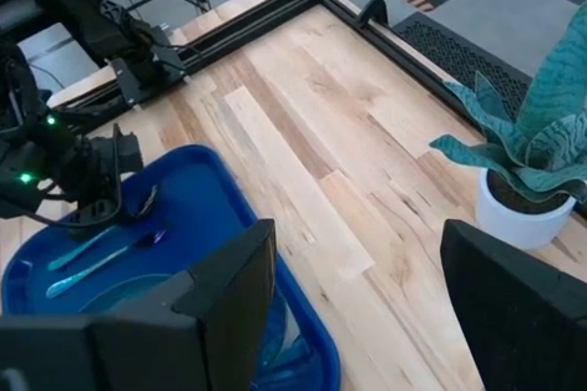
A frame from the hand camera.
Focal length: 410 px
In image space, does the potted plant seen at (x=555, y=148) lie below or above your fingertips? The potted plant seen at (x=555, y=148) appears above the fingertips in the image.
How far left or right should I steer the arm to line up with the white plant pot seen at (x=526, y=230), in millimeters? From here, 208 millimeters right.
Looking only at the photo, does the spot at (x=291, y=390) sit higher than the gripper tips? No.
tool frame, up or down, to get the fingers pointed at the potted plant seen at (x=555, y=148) You'd move down.
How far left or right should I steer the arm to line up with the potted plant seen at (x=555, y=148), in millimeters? From here, 202 millimeters right.
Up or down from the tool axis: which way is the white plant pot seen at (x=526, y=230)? Shift down.
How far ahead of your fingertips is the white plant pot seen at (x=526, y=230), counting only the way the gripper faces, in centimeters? About 29 centimeters, forward only.
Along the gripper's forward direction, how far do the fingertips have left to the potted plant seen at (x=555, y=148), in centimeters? Something like 26 centimeters.
